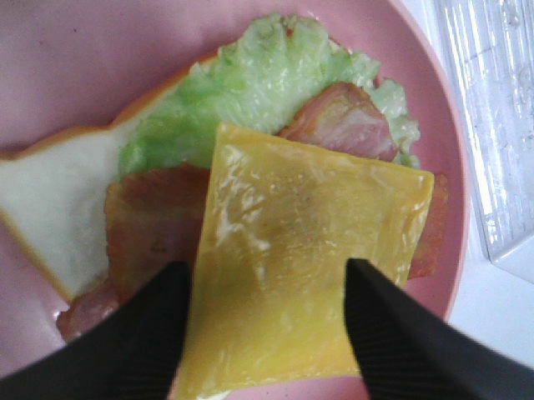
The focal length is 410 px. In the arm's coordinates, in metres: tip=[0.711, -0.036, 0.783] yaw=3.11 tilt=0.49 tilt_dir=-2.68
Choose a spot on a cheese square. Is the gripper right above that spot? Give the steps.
Cheese square: at (294, 208)
Where the gripper would land: (259, 284)
Offset right in the image ≈ 0.012 m
Offset up in the image ≈ 0.022 m
Image right, in the arm's axes = (cos(yaw), sin(yaw)) = (cos(3.11), sin(3.11)) = (-1.000, 0.032)
Image up, in the arm's axes = (-sin(yaw), cos(yaw)) = (-0.032, -1.000)
Move = offset right × image right + offset up × image up = 0.012 × (-1.000, 0.032) + 0.022 × (-0.032, -1.000) = (-0.013, -0.022) m
Target = tip + move = (0.711, -0.036) + (-0.013, -0.022) = (0.698, -0.058) m
Length of the move = √((-0.013)² + (-0.022)²) = 0.026 m
Lined up (within 0.02 m)? 0.026 ≥ 0.02, so no
